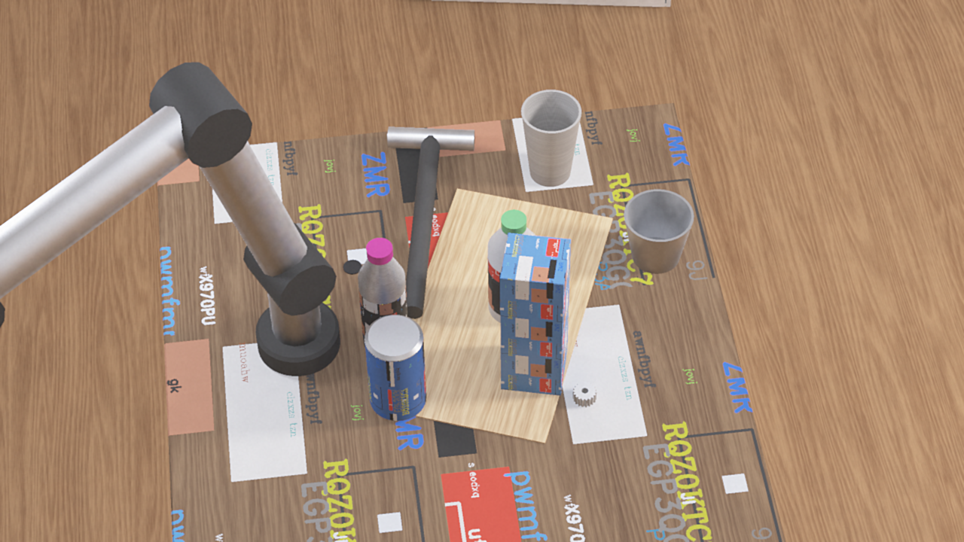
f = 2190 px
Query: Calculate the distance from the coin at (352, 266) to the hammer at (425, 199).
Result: about 0.13 metres
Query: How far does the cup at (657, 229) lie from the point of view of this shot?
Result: about 2.70 metres
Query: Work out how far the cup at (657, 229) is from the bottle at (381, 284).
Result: about 0.39 metres
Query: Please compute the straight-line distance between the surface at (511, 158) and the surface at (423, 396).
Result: about 0.41 metres
